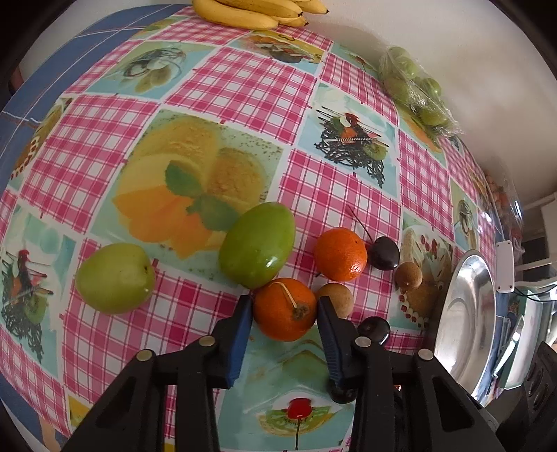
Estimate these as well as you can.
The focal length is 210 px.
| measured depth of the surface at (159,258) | 11.8 cm |
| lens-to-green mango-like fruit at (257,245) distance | 10.8 cm |
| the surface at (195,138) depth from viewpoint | 13.9 cm |
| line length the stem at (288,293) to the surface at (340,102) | 21.8 cm |
